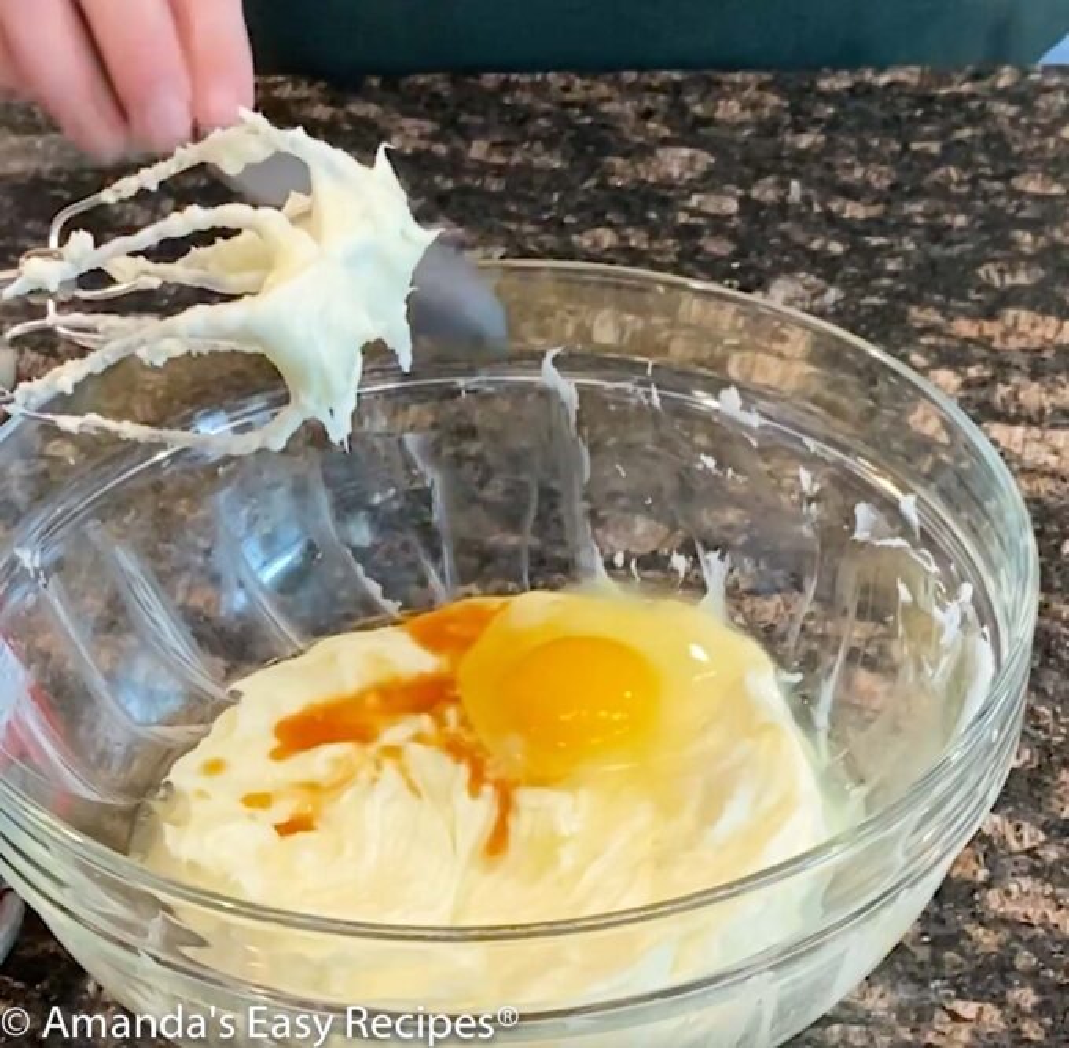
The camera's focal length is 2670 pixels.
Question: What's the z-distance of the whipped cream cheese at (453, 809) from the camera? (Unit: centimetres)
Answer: 56.6 centimetres.

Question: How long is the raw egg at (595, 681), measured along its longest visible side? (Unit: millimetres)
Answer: 67 millimetres.

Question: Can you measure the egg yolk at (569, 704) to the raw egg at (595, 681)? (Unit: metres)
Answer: 0.010 metres.

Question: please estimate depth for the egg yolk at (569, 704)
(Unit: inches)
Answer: 23.1 inches.

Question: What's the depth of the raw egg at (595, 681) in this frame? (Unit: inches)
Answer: 23.4 inches.

